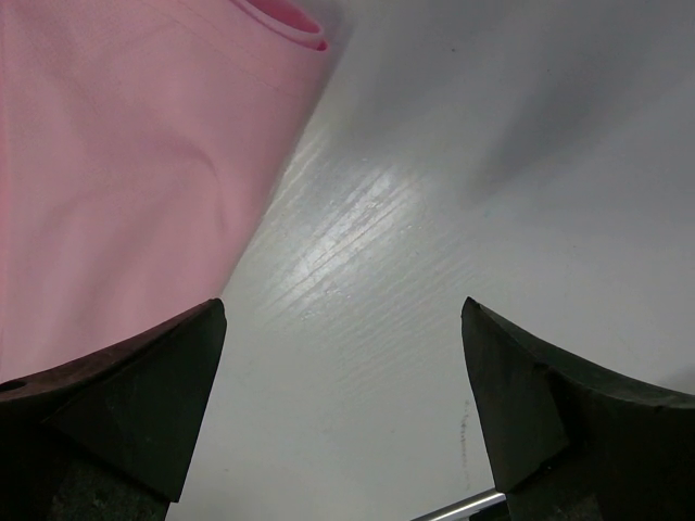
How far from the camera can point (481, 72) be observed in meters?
0.15

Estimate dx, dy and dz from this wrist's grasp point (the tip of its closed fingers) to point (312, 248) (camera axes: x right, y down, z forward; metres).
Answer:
(-0.015, -0.023, 0.047)

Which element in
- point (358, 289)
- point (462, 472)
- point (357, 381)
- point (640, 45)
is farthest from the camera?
point (462, 472)

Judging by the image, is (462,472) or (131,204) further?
(462,472)

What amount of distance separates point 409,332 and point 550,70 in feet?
0.44

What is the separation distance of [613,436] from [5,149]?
0.773ft

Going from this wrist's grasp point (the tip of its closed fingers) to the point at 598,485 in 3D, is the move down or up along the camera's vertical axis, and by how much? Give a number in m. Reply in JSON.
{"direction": "down", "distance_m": 0.017}

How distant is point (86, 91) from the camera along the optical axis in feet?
0.54

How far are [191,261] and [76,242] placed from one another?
5.8 centimetres

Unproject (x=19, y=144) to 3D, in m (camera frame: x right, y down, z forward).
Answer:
(-0.144, -0.049, 0.180)

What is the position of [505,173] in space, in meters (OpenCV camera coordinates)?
(0.058, -0.033, 0.167)

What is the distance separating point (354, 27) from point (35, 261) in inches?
7.76

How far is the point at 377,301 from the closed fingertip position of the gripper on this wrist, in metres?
0.06

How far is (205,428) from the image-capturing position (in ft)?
0.95

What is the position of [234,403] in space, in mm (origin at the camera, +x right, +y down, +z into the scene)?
(-77, 92, 269)

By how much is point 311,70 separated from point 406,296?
0.359 feet

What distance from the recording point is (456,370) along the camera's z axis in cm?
23.2

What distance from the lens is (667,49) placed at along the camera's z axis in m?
0.14

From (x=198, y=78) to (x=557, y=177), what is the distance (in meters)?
0.14

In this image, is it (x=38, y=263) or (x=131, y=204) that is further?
(x=38, y=263)

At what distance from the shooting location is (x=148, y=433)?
0.10 m

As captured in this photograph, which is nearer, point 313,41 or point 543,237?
point 313,41

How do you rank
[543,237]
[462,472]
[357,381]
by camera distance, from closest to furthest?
1. [543,237]
2. [357,381]
3. [462,472]

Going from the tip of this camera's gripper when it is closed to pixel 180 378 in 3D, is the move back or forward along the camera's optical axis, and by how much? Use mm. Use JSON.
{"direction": "back", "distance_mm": 37}

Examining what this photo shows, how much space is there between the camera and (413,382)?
24.1 cm

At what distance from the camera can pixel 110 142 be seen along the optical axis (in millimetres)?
176

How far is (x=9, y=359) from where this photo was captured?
0.873 ft
